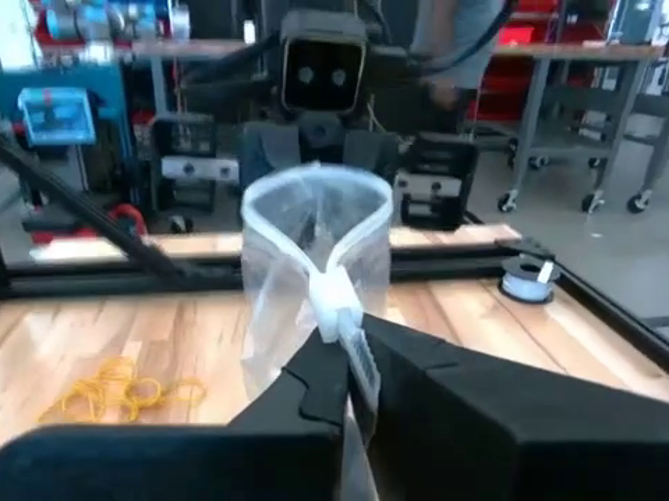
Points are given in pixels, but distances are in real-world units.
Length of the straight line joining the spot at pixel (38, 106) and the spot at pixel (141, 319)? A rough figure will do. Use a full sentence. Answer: The distance of the spot at pixel (38, 106) from the spot at pixel (141, 319) is about 7 feet.
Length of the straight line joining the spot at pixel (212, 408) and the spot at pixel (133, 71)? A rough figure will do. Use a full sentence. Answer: The distance of the spot at pixel (212, 408) from the spot at pixel (133, 71) is about 8 feet.
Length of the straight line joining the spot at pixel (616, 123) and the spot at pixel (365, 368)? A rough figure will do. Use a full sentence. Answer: The distance of the spot at pixel (616, 123) from the spot at pixel (365, 368) is about 11 feet.
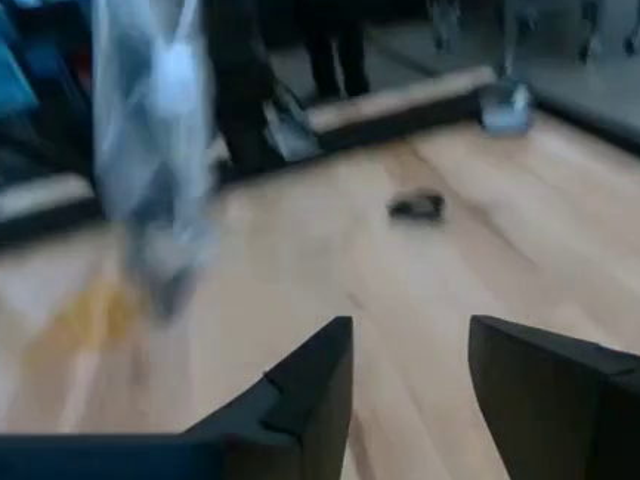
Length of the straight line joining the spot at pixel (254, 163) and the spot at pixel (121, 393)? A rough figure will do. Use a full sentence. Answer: The distance of the spot at pixel (254, 163) from the spot at pixel (121, 393) is about 1 foot.
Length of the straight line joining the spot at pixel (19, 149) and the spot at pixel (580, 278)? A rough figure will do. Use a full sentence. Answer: The distance of the spot at pixel (19, 149) from the spot at pixel (580, 278) is about 2 feet.
